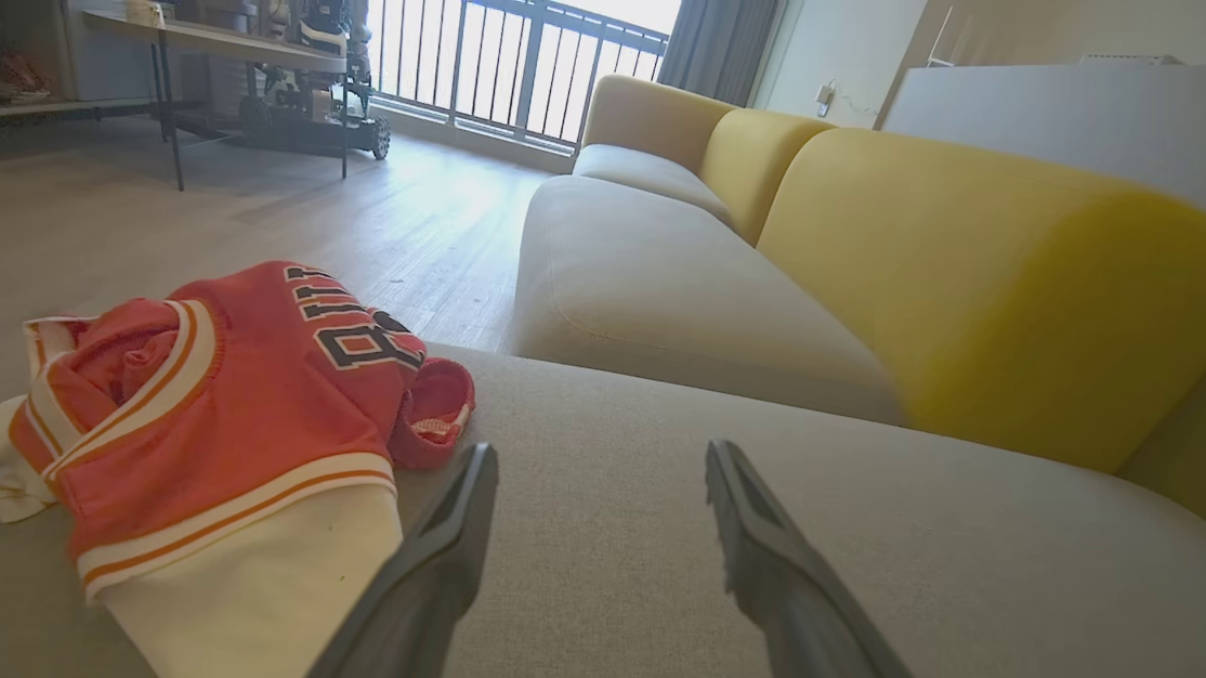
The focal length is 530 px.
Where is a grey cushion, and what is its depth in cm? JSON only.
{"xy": [1080, 618], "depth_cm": 33.2}
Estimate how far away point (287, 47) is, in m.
1.974
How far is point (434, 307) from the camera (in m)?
1.365
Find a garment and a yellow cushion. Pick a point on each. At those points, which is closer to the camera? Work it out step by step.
Garment: pixel (220, 413), depth ≈ 26.5 cm
Yellow cushion: pixel (1037, 288), depth ≈ 64.3 cm
Comparison: 26.5 < 64.3
Closer to the camera: garment
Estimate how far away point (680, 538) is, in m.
0.316
